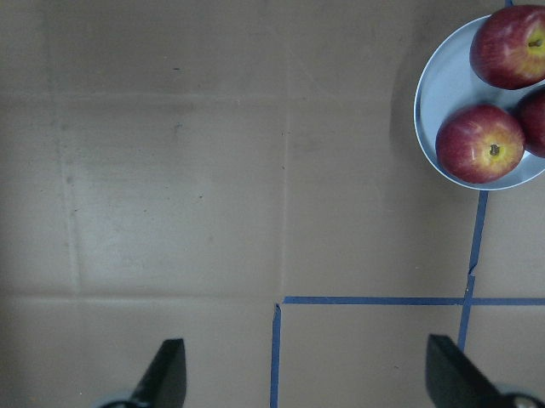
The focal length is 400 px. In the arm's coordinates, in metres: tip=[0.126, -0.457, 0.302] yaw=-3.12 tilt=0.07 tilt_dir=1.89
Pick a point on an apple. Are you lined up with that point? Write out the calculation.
Apple: pixel (479, 142)
Where the gripper would land: (281, 211)
Offset right in the picture ~ 0.190 m
Offset up in the picture ~ 0.075 m
Picture right, in the arm's axes = (cos(yaw), sin(yaw)) = (cos(-3.12), sin(-3.12)) = (-1.000, -0.022)
Picture up, in the arm's axes = (-sin(yaw), cos(yaw)) = (0.022, -1.000)
Move = offset right * picture right + offset up * picture up = 0.190 * (-1.000, -0.022) + 0.075 * (0.022, -1.000) = (-0.188, -0.079) m
Goal = tip + move = (0.126, -0.457) + (-0.188, -0.079) = (-0.062, -0.536) m
Distance to move = sqrt((-0.188)**2 + (-0.079)**2) = 0.204 m
Lined up (within 0.02 m)? 0.204 >= 0.02, so no
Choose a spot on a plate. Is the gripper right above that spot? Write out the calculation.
Plate: pixel (449, 87)
Where the gripper would land: (281, 211)
Offset right in the picture ~ 0.183 m
Offset up in the picture ~ 0.133 m
Picture right, in the arm's axes = (cos(yaw), sin(yaw)) = (cos(-3.12), sin(-3.12)) = (-1.000, -0.022)
Picture up, in the arm's axes = (-sin(yaw), cos(yaw)) = (0.022, -1.000)
Move = offset right * picture right + offset up * picture up = 0.183 * (-1.000, -0.022) + 0.133 * (0.022, -1.000) = (-0.180, -0.137) m
Goal = tip + move = (0.126, -0.457) + (-0.180, -0.137) = (-0.054, -0.594) m
Distance to move = sqrt((-0.180)**2 + (-0.137)**2) = 0.226 m
Lined up (within 0.02 m)? 0.226 >= 0.02, so no
